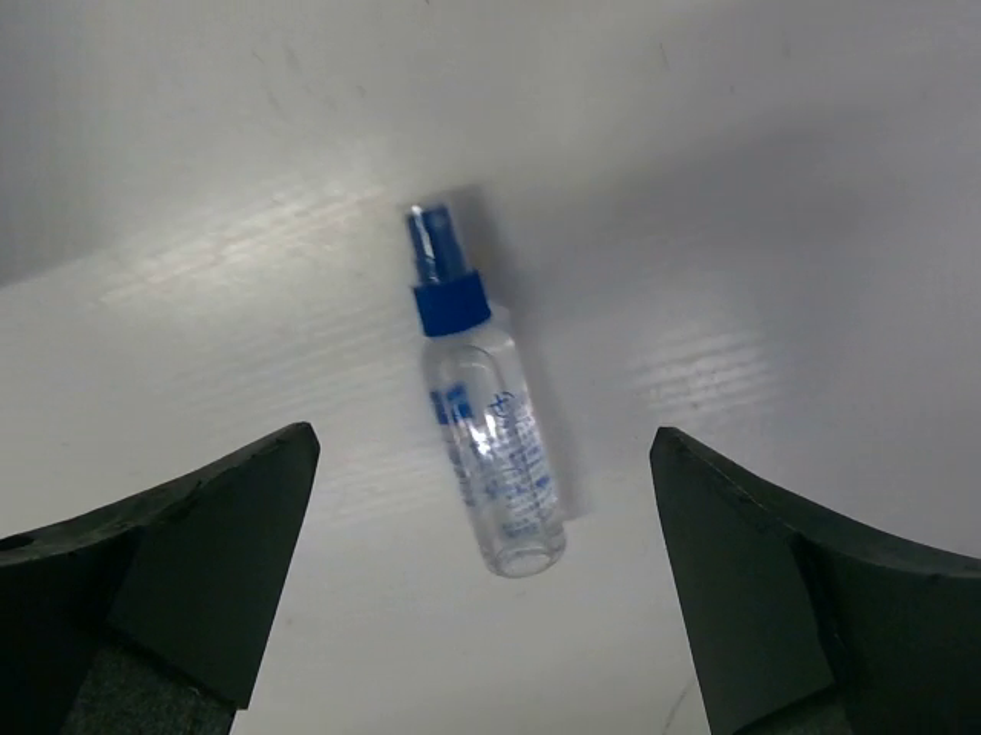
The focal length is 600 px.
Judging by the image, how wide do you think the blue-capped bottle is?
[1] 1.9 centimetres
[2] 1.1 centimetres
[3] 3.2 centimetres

3

